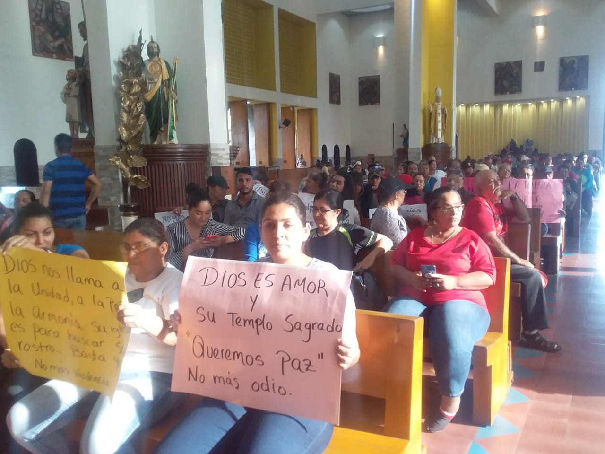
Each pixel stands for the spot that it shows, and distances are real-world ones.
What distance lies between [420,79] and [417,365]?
1318 cm

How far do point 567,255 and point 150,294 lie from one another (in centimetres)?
667

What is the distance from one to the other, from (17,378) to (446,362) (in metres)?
2.08

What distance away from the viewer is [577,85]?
64.5 ft

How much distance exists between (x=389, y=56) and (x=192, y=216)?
20.2 meters

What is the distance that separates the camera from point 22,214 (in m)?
2.44

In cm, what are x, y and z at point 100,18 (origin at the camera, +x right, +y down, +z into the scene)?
(-258, -267, 649)

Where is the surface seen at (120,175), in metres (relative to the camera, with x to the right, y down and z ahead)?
(-2.45, -0.69, 6.84)

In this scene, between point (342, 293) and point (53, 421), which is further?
point (53, 421)

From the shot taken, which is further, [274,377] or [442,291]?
[442,291]

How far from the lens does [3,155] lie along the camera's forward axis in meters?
12.0

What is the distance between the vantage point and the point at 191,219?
148 inches

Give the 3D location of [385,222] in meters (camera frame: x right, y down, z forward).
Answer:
(0.65, -0.03, 3.97)

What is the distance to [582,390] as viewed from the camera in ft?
10.2

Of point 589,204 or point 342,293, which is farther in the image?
point 589,204

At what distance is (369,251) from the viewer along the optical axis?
3.35 meters

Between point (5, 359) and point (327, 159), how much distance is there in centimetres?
1961

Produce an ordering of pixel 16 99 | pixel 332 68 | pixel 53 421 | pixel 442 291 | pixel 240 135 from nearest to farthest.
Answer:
1. pixel 53 421
2. pixel 442 291
3. pixel 16 99
4. pixel 240 135
5. pixel 332 68

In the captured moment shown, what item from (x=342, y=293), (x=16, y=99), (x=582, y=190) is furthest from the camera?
(x=16, y=99)

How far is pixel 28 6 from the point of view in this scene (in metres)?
12.5

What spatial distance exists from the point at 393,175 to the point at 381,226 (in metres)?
6.73

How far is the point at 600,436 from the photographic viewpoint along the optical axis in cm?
258

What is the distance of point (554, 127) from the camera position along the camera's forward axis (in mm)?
20984
